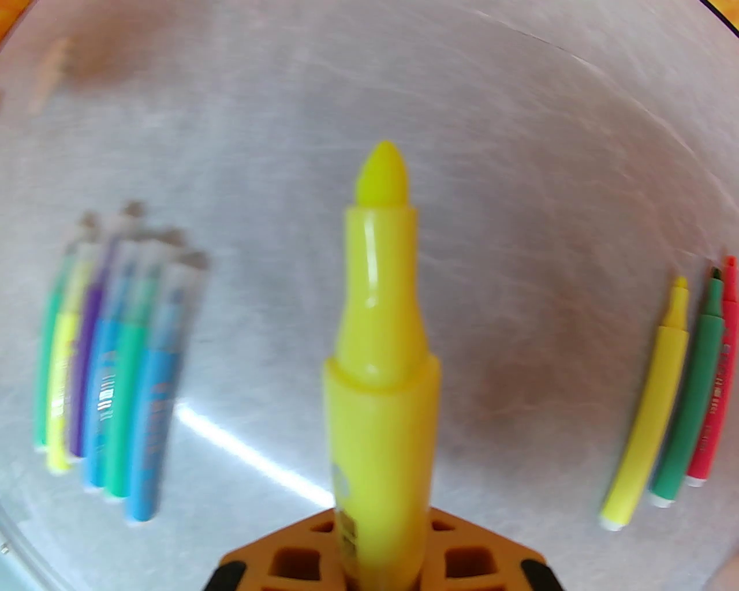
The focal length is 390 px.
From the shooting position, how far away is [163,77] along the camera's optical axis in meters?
0.151

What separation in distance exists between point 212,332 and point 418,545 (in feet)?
0.410

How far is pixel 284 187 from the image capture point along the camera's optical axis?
0.148 meters

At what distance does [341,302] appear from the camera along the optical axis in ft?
0.484

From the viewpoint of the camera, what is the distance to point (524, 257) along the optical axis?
0.473ft

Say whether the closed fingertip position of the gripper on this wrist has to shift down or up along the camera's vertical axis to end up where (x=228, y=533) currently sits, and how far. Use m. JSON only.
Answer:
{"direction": "down", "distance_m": 0.053}

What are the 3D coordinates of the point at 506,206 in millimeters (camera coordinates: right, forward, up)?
(53, 144, 44)

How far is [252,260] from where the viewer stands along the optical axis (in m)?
0.149

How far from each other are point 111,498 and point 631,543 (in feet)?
0.936

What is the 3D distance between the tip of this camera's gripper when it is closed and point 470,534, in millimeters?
26

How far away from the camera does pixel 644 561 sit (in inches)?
5.60

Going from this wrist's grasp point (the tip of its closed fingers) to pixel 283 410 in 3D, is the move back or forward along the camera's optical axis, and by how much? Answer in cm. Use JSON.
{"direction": "forward", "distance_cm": 6.0}

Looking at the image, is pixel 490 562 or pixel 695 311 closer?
pixel 490 562

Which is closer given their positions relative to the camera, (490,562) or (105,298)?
(490,562)

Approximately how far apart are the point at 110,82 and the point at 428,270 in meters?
0.219

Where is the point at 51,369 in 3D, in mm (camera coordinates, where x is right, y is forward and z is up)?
(-168, 143, -27)

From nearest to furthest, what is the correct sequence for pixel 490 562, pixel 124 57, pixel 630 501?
pixel 490 562, pixel 630 501, pixel 124 57

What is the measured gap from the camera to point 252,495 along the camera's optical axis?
0.495 feet

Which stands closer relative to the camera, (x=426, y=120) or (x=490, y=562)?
(x=490, y=562)

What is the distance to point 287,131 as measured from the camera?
148mm

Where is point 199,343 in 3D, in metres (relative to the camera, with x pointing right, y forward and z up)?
(-0.073, 0.151, -0.011)

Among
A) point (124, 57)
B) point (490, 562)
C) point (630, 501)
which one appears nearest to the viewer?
point (490, 562)

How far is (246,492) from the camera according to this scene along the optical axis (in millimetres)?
151

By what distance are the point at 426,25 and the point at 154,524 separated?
0.940 ft

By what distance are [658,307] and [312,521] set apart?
0.544ft

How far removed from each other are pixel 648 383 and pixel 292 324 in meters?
0.156

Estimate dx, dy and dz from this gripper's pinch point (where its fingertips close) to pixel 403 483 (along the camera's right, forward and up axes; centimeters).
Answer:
(0.2, -4.1, 2.6)
